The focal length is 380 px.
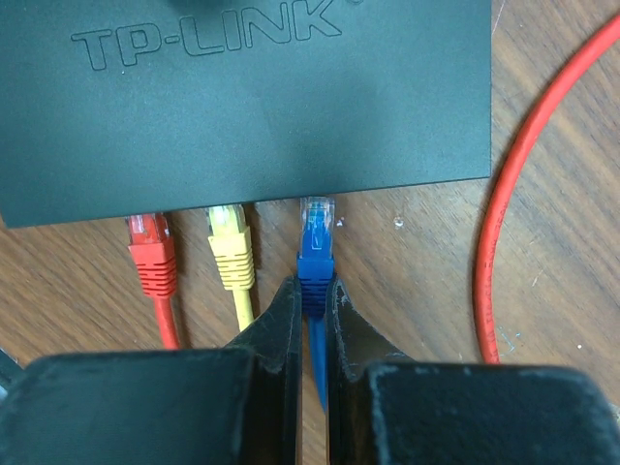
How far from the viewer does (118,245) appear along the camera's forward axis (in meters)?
0.15

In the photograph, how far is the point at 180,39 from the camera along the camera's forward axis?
0.11m

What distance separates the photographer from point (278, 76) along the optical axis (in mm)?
108

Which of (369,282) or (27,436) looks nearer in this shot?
(27,436)

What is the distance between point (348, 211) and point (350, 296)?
35mm

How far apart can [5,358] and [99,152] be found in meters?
0.12

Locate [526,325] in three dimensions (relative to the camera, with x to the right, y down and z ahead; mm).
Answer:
(84, 35, 152)

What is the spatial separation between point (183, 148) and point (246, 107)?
0.076 feet

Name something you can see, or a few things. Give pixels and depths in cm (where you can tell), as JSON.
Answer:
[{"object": "red cable", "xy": [494, 221]}, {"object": "red plug", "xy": [150, 254], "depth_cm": 13.5}, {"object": "yellow plug", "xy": [231, 254], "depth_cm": 13.5}, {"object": "blue plug", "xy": [317, 248], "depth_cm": 13.0}]

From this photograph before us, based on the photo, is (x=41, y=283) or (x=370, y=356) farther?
(x=41, y=283)

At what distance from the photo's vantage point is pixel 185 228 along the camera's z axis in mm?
148

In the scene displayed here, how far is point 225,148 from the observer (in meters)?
0.12

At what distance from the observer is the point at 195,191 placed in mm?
119

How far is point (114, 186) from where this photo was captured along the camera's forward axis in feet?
0.39

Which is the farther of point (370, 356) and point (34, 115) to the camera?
point (34, 115)

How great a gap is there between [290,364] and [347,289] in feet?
0.26

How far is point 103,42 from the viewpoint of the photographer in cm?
10.8

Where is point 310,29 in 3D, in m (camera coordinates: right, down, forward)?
(-0.002, -0.058, 0.104)
